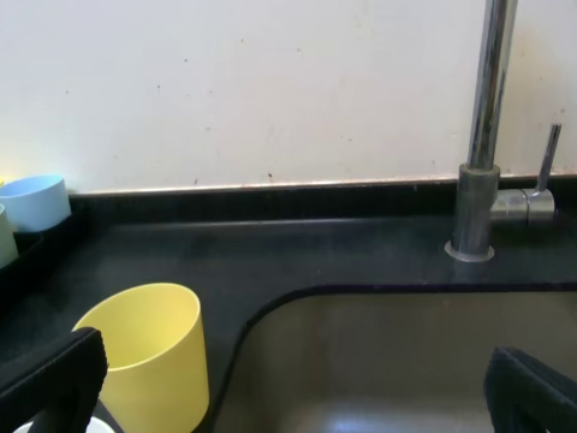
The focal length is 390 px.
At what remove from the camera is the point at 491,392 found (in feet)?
0.31

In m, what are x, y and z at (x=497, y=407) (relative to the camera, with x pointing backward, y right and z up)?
(-0.091, 0.049, -0.045)

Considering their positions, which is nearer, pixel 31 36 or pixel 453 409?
pixel 453 409

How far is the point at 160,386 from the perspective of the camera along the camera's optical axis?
0.23m

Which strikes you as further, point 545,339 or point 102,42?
point 102,42

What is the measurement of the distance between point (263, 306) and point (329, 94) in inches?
11.22

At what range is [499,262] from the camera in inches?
15.97

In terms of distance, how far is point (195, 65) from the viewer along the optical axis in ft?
1.66

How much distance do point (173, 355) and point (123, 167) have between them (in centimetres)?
42.2

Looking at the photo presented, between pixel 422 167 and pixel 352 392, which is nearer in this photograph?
pixel 352 392

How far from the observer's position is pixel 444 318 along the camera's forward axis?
1.196 ft

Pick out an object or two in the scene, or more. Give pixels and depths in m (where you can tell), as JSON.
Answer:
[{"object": "yellow cup", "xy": [147, 350]}, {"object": "faucet", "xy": [489, 144], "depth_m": 0.382}]

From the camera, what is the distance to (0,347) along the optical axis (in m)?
0.38

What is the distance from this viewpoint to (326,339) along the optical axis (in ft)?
1.20

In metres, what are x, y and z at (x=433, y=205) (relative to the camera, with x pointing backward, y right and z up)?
(-0.519, 0.193, 0.015)

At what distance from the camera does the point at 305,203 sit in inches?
21.43

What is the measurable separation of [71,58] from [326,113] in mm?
342

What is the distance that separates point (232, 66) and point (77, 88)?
0.715ft
